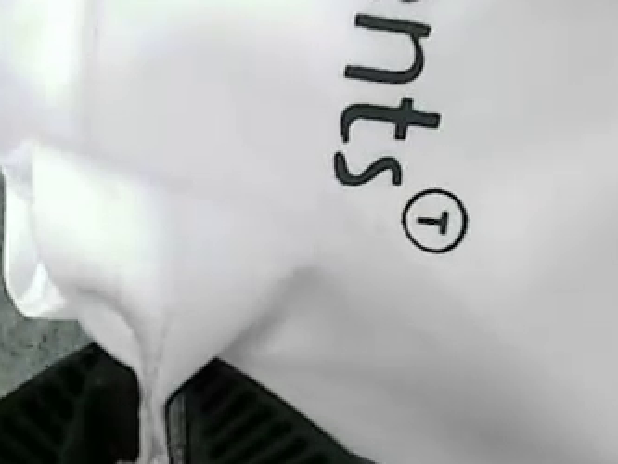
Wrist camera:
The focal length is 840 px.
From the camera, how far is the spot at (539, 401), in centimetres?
Around 16.0 centimetres
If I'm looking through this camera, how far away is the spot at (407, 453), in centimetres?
Around 16.4 centimetres
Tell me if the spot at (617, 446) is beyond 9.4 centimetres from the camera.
Yes
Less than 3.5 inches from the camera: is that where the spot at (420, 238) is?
No
